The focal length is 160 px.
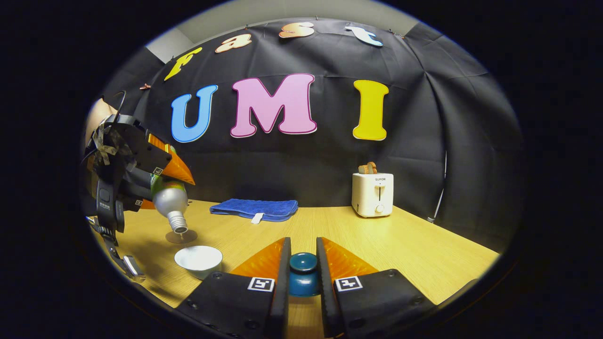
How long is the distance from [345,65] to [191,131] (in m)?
0.836

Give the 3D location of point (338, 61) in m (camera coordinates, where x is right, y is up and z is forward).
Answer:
(0.169, 0.591, 0.500)

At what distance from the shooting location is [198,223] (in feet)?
1.357

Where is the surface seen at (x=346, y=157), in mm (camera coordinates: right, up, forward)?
(195, 80, 642)

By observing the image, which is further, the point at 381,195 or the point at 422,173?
the point at 422,173

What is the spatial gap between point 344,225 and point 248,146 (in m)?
0.530

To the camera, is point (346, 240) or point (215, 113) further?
point (215, 113)

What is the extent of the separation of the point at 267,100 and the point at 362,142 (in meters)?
0.462

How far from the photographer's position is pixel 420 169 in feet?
1.748

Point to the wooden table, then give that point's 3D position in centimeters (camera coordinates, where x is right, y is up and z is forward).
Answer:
(414, 254), at (23.6, -19.1, 20.5)

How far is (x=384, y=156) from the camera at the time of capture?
619 millimetres

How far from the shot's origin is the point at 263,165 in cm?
65.9

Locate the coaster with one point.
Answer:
(181,236)

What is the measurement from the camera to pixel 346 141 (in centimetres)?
61.8

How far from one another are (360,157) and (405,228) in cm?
39.8

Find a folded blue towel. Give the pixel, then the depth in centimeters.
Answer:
(255, 209), 59.4 centimeters

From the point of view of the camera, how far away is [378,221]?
1.440 feet

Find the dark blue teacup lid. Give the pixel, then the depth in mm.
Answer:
[303, 273], 91 mm

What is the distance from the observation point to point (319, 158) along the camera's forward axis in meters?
0.649

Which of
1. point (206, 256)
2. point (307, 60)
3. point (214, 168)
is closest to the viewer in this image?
point (206, 256)

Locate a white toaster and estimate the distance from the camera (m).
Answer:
(373, 194), 0.465 m

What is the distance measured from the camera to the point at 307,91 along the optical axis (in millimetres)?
556
